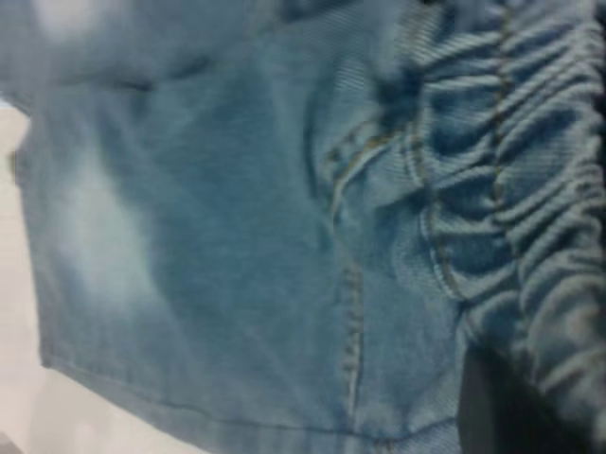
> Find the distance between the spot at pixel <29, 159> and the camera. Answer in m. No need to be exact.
It's 0.47m away.
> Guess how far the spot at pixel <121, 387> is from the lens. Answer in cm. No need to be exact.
About 39cm from the camera.
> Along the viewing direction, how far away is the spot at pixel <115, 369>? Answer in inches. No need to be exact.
15in or so.
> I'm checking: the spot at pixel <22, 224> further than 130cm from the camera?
nope
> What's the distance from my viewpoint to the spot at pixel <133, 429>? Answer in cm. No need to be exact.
Depth: 39cm.
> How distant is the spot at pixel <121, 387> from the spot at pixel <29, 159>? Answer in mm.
Close to 205mm.
